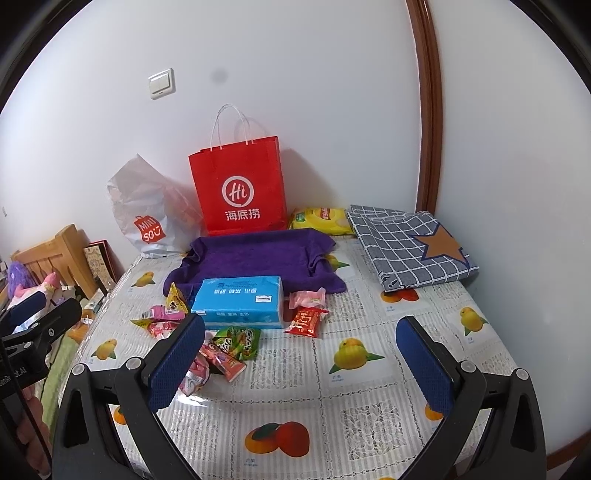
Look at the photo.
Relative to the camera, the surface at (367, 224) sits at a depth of five hundred eighty-three millimetres.
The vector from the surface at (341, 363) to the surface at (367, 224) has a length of three hundred eighty-one millimetres.
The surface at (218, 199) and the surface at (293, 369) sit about four hundred fifty-three millimetres from each other.
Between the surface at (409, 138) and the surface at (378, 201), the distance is two hundred forty-one millimetres.
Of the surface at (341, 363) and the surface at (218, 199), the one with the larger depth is the surface at (218, 199).
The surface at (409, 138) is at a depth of five hundred ninety-eight millimetres.
